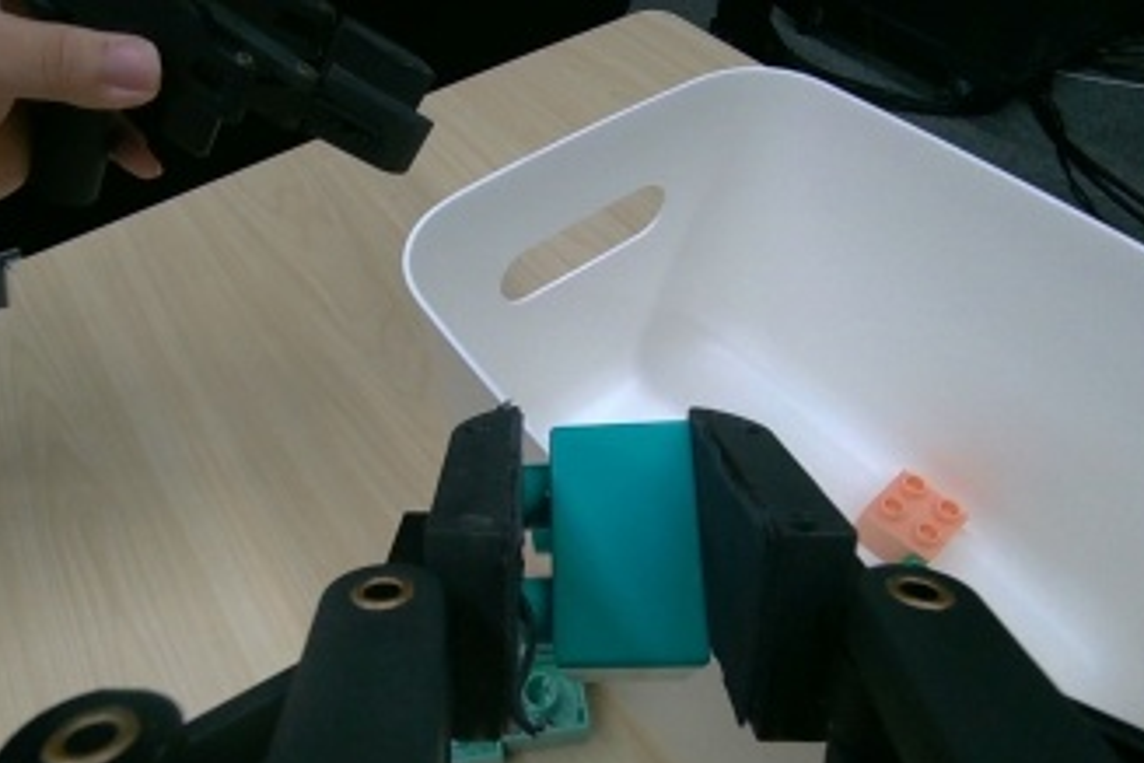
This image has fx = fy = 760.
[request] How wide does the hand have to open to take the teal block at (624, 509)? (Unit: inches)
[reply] Just about 0.7 inches.
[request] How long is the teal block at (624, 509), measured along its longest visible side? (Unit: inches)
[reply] Approximately 1.2 inches.
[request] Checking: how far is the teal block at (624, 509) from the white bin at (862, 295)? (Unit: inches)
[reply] 10.3 inches
